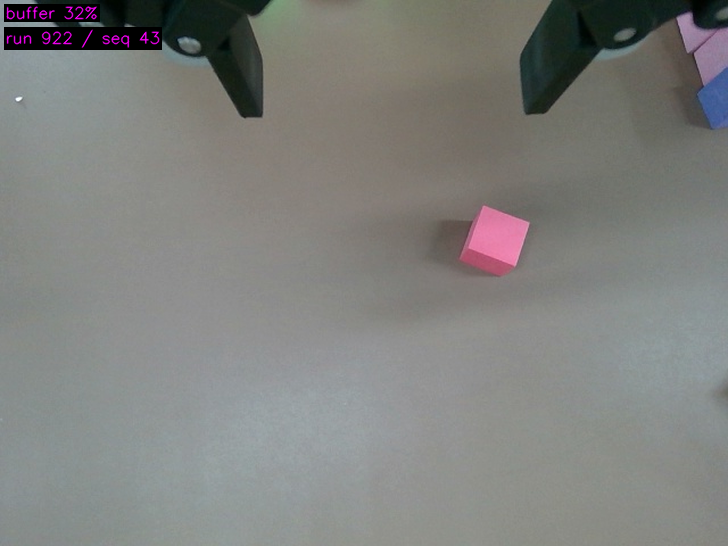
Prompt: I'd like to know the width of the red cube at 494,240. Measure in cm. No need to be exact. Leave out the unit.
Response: 6

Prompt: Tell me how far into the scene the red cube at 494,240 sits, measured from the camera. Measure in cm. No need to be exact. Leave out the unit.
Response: 52

